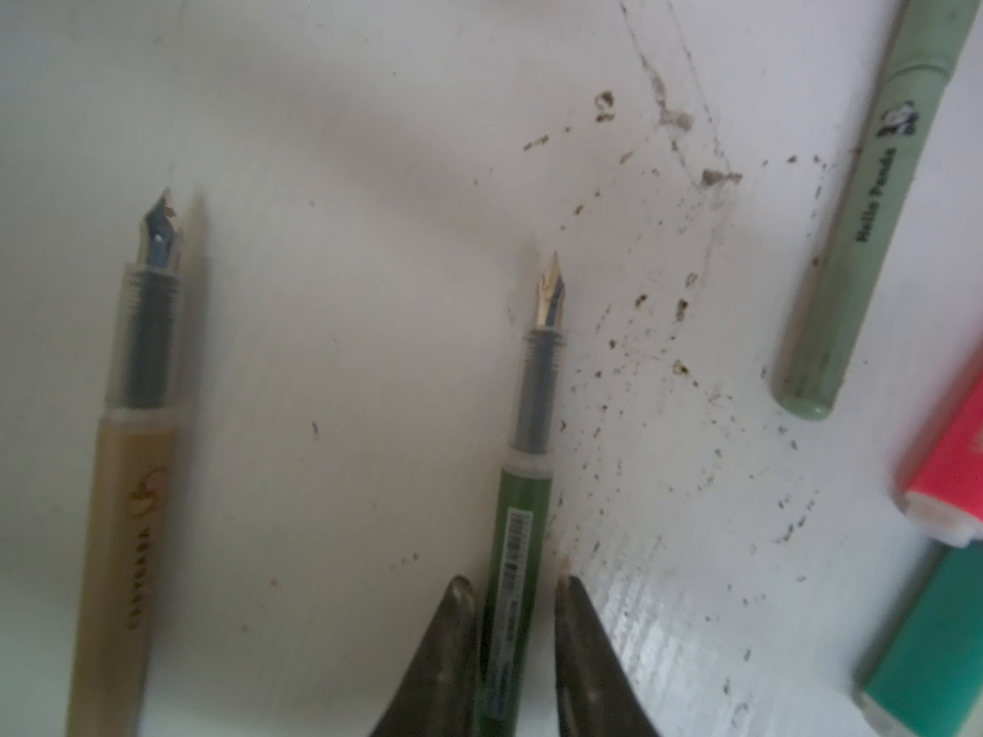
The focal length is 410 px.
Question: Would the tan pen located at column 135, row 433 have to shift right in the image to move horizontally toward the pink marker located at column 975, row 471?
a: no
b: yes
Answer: b

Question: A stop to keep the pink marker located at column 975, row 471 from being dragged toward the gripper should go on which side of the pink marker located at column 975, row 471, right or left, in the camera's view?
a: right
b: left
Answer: b

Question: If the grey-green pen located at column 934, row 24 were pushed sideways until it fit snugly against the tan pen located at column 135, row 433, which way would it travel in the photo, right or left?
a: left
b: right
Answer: a

